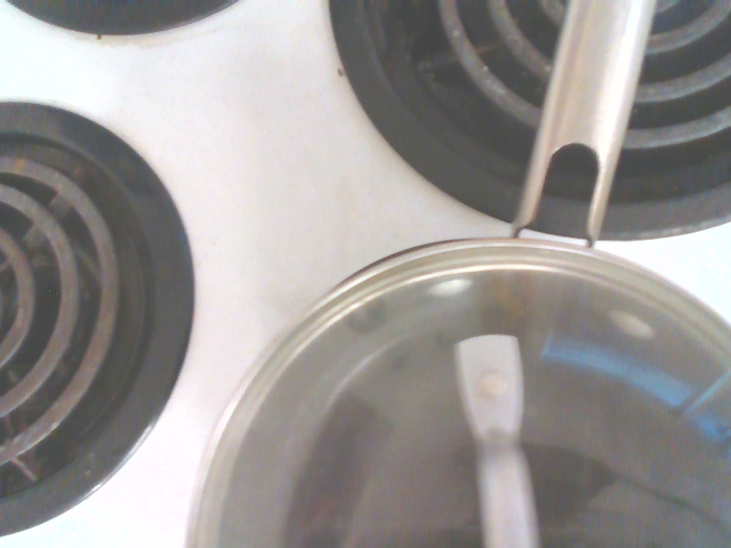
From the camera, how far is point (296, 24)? 30.9 centimetres
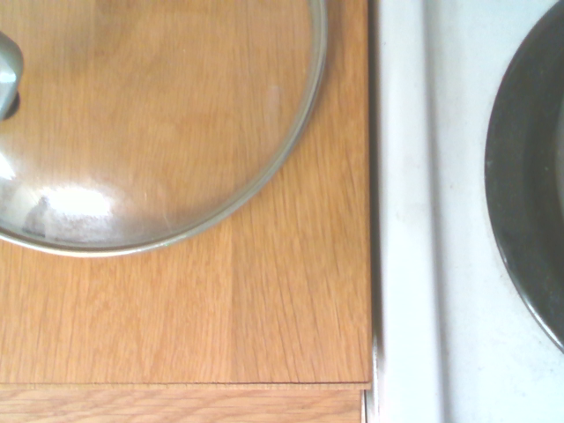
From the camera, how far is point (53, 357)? 19.6 centimetres
